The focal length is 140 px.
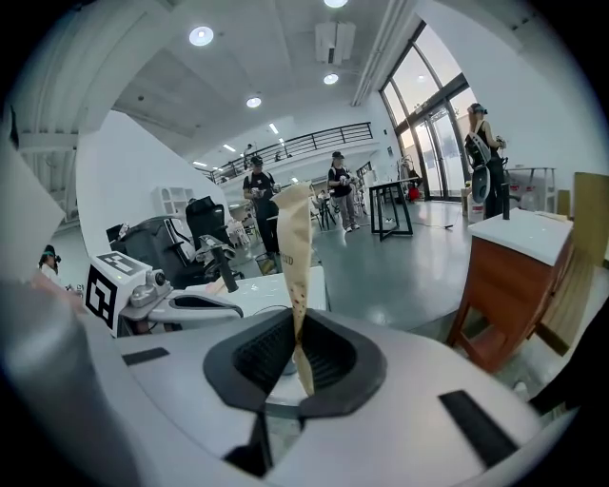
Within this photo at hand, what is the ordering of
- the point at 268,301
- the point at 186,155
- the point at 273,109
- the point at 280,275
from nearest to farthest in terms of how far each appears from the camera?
the point at 268,301, the point at 280,275, the point at 273,109, the point at 186,155

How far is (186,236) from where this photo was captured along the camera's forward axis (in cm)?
148.8

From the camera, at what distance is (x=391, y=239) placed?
1787mm

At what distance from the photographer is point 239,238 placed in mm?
4442

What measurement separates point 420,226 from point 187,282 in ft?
10.571

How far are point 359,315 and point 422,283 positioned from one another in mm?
546

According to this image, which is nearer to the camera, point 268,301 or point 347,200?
point 268,301

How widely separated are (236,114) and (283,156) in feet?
8.803

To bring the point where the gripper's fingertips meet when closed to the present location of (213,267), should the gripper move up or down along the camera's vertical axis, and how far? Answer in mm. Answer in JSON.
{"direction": "down", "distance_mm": 40}

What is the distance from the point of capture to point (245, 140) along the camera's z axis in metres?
5.353

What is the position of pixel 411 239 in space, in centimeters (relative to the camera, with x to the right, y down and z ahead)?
(138.7, -0.9, 159.3)

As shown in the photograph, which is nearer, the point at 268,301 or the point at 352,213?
the point at 268,301

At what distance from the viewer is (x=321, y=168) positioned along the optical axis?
567.1 cm

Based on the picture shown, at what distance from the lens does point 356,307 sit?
89.5 cm

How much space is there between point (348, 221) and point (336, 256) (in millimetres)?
1167

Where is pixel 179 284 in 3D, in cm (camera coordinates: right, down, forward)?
(-130.7, 47.6, 120.7)

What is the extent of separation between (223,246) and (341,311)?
1.208 metres

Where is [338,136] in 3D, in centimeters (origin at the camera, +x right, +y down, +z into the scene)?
(143.1, -423.6, 506.7)

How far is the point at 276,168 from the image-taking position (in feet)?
18.447

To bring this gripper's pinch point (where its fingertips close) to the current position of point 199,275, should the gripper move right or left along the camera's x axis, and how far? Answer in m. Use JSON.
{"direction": "left", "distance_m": 0.990}

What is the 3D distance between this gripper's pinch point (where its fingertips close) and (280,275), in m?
0.446

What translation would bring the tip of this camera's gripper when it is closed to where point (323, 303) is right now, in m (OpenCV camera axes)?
(0.055, 0.103, 0.224)

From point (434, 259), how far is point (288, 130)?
6.572 meters

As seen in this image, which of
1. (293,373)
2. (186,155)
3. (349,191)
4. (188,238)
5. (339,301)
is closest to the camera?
(293,373)

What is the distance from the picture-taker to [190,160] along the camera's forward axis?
5.459 metres

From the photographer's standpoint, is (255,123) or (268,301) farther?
(255,123)

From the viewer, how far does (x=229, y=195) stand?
19.655ft
